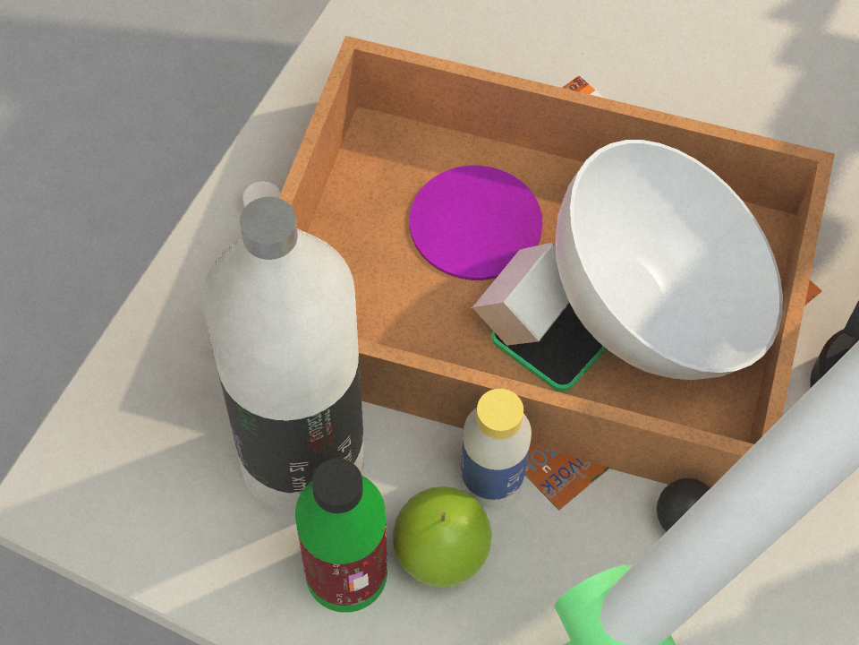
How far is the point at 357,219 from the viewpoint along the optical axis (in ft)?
3.849

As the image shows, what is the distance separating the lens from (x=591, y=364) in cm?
111.0

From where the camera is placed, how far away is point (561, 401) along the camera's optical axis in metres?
1.020

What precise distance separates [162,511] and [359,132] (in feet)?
1.143

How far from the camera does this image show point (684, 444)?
101.3 centimetres

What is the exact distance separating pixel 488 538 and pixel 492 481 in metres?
0.039

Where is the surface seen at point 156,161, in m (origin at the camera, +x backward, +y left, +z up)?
(-2.120, 0.382, 0.225)

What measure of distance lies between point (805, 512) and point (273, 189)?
560mm

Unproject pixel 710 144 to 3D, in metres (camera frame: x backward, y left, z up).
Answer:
(-1.138, -0.210, 0.133)

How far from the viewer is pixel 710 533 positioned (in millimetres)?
757

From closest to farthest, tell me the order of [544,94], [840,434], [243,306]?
[840,434] → [243,306] → [544,94]

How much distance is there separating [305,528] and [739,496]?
30.0 cm

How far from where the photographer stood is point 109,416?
1.093 m

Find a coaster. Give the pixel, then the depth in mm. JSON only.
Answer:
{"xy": [474, 221], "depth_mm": 1169}

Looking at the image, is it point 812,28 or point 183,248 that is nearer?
point 183,248

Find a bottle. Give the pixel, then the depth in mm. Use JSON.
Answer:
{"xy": [343, 537], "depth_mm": 919}

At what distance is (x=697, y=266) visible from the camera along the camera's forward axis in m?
1.132

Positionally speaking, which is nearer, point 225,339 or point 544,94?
point 225,339

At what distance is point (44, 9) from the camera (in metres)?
2.249
